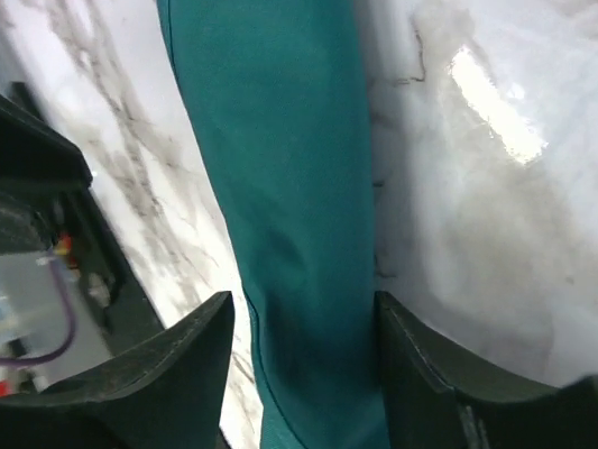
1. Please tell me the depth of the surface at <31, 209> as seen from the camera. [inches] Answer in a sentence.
Looking through the camera, the surface at <31, 209> is about 4.2 inches away.
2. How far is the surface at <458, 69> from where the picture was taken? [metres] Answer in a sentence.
The distance between the lens and the surface at <458, 69> is 0.118 metres.
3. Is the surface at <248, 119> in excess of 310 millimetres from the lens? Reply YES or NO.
NO
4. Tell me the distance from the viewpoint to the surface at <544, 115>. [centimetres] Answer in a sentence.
In camera coordinates, the surface at <544, 115> has a depth of 10.6 centimetres.
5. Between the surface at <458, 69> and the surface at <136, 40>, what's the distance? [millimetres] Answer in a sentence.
From the surface at <458, 69> to the surface at <136, 40> it is 179 millimetres.
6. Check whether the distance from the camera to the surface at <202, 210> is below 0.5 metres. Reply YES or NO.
YES
